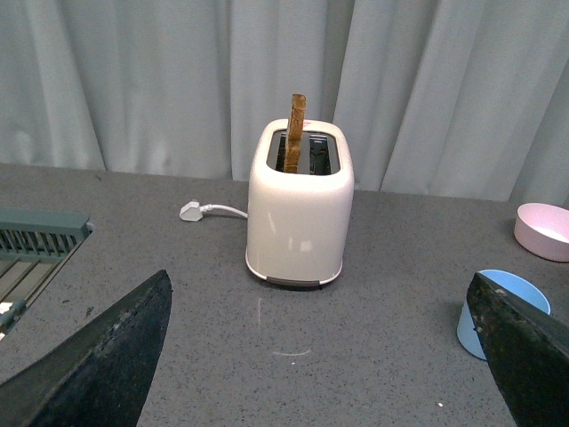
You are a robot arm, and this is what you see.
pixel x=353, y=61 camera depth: 592mm
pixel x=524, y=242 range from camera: 592mm
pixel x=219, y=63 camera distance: 629mm
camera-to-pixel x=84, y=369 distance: 64mm
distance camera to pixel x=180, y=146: 714mm
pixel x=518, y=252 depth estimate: 586mm
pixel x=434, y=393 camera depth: 371mm
